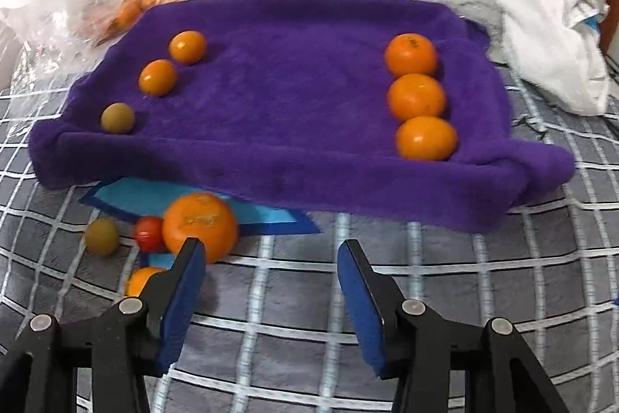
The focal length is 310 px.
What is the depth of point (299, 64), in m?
0.262
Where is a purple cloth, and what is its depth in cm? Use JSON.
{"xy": [282, 119], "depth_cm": 22.7}
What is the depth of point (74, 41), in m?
0.322
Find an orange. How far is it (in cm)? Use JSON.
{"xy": [202, 216], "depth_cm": 16.2}
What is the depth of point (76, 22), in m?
0.321
